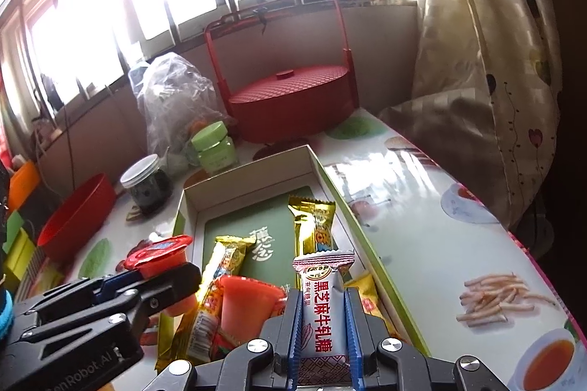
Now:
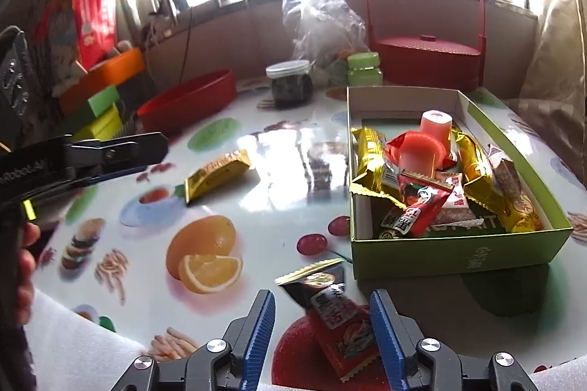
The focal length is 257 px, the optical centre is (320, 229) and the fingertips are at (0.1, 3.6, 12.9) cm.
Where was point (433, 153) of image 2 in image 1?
[255, 297]
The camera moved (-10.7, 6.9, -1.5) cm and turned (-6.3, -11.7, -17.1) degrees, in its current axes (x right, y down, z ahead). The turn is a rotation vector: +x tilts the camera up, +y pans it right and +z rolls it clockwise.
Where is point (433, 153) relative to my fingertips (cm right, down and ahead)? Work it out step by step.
Match in image 1: (255, 297)
Lens distortion: too large to triangulate
Depth ~ 17.3 cm
Right of the camera ~ 8.4 cm
Down from the camera ~ -5.6 cm
Offset = (right, down, depth) - fingertips = (8.4, -5.6, 17.3) - (0.1, 3.6, 12.9) = (8.3, -9.2, 4.4) cm
If I closed now, would that point be between the fingertips? no
